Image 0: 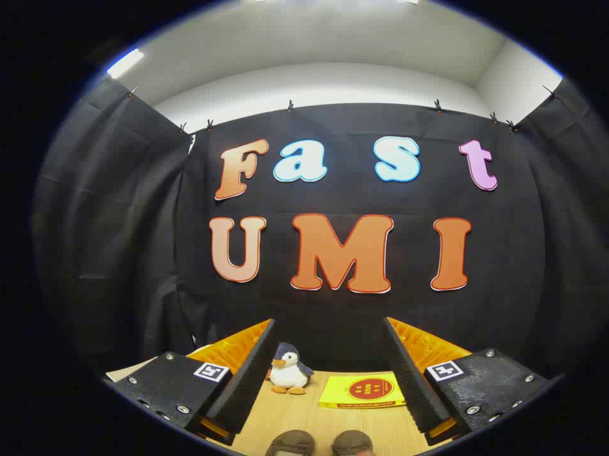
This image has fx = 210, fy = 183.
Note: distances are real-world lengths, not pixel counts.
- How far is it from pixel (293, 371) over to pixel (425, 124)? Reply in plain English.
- About 1196 mm apart.
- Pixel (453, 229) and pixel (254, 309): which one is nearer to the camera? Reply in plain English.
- Going with pixel (453, 229).
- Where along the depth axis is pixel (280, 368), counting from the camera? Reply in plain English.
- Roughly 468 mm.
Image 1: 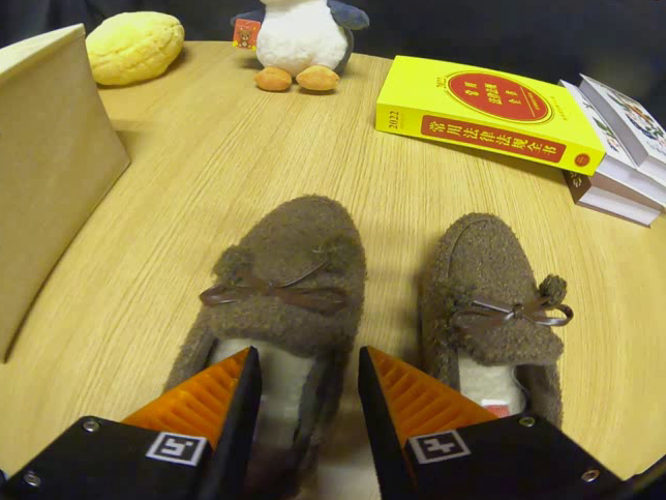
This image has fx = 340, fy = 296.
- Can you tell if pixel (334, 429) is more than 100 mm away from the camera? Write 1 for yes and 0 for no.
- 1
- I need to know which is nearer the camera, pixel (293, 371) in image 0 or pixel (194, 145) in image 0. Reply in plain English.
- It looks like pixel (293, 371) in image 0 is nearer.
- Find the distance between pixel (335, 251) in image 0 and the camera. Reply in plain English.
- Around 747 mm.
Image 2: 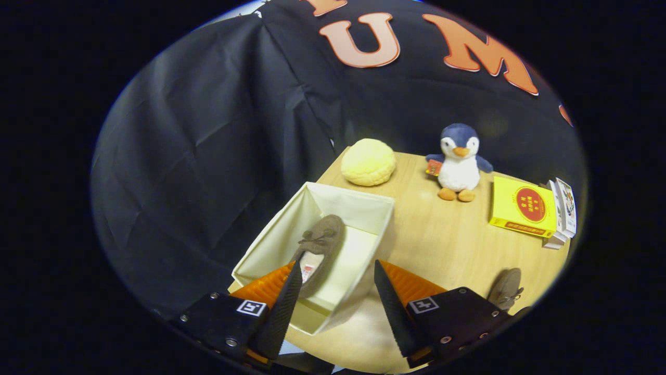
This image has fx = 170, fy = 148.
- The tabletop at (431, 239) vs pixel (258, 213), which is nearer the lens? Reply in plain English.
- Going with the tabletop at (431, 239).
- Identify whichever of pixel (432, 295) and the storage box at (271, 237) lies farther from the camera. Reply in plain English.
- I'd go with the storage box at (271, 237).
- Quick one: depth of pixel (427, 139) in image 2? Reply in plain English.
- Around 600 mm.
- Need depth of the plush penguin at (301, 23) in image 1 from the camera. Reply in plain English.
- I'd say 317 mm.
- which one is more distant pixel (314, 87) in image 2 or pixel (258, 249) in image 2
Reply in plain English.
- Pixel (314, 87) in image 2, it's more distant.
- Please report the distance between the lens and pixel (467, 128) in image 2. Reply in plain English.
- Somewhere near 284 mm.
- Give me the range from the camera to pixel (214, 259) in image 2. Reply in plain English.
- About 554 mm.
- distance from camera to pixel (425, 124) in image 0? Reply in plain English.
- 712 mm or so.
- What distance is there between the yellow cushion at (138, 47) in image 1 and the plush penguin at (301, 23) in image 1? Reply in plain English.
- Straight line: 232 mm.
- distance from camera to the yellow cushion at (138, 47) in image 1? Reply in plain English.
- About 326 mm.
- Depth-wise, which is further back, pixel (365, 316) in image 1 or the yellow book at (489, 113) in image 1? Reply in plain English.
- The yellow book at (489, 113) in image 1, I'd say.
